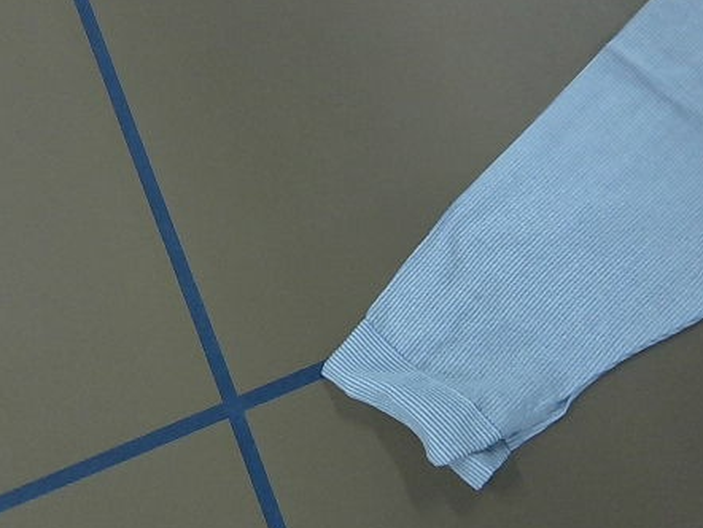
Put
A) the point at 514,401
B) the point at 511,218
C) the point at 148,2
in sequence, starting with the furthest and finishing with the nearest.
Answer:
1. the point at 148,2
2. the point at 511,218
3. the point at 514,401

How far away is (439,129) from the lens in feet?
1.583

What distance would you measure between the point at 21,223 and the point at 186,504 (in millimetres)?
211

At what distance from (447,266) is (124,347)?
0.680ft

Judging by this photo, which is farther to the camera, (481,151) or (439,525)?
(481,151)

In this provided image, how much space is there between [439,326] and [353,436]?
8.4cm

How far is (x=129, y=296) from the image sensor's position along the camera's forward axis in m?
0.463

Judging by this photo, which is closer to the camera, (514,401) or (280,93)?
(514,401)

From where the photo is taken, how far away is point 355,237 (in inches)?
18.46

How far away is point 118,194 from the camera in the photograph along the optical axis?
1.568ft

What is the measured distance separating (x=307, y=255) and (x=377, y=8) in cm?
17.7

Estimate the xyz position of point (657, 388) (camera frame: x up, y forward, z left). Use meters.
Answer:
(-0.074, 0.446, -0.181)

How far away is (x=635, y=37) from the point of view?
1.609 feet

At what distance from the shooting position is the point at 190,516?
0.435 meters

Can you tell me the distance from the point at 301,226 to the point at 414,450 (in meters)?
0.154

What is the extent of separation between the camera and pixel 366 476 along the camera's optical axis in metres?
0.438

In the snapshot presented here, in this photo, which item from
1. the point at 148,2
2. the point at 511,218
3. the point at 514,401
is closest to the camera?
the point at 514,401

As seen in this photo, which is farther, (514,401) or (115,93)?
(115,93)

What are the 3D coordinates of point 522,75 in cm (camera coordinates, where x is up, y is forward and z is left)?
(12.3, 48.9, -11.2)

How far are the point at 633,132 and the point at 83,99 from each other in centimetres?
36.2

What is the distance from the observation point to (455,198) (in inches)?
18.62

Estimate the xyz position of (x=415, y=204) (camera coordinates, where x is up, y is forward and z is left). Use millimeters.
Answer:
(38, 472, -41)

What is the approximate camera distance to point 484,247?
465 mm
